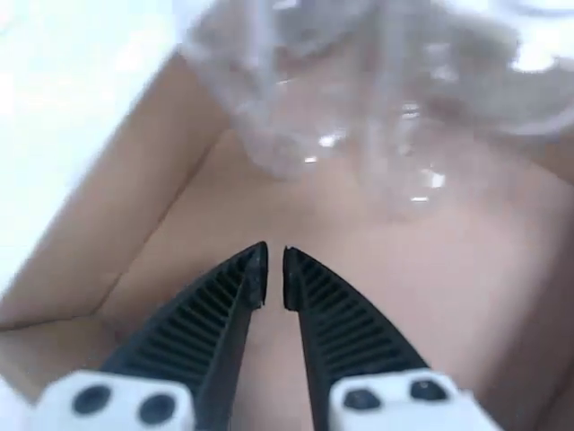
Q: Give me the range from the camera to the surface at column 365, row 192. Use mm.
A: 158 mm
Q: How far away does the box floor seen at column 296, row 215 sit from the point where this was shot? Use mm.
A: 161 mm
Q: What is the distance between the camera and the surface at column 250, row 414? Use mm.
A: 151 mm
